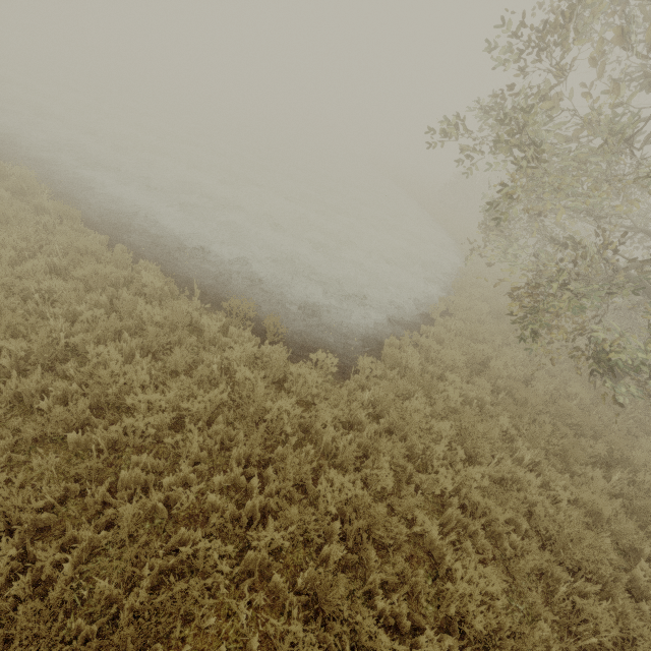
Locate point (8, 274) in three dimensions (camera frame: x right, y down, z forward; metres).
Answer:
(-5.77, -0.94, 5.93)

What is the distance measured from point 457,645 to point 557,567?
222 centimetres

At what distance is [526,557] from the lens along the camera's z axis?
4.36 m

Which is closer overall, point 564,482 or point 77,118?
point 564,482

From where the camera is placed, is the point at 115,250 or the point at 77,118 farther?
the point at 77,118

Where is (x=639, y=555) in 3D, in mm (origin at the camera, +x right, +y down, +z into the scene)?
(5076, 3727, 5266)

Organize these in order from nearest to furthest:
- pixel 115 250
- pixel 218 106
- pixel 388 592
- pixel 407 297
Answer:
pixel 388 592 → pixel 115 250 → pixel 407 297 → pixel 218 106

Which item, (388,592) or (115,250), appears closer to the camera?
(388,592)

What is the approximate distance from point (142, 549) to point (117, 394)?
2.27 m

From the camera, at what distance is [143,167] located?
1473 centimetres

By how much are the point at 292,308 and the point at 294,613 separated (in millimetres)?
6394

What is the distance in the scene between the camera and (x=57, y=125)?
15688mm

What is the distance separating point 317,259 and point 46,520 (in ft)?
33.7

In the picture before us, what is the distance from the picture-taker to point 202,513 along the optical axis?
399cm

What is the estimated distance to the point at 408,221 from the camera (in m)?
23.6

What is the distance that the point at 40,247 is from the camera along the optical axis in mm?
7281

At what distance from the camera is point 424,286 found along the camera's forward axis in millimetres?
13180

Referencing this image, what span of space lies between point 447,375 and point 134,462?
20.4 ft

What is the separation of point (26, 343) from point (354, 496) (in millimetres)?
5077

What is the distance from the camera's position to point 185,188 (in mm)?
14180

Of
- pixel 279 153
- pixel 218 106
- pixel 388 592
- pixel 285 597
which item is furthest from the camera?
pixel 218 106

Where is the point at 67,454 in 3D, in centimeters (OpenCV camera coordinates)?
(-322, 160, 406)
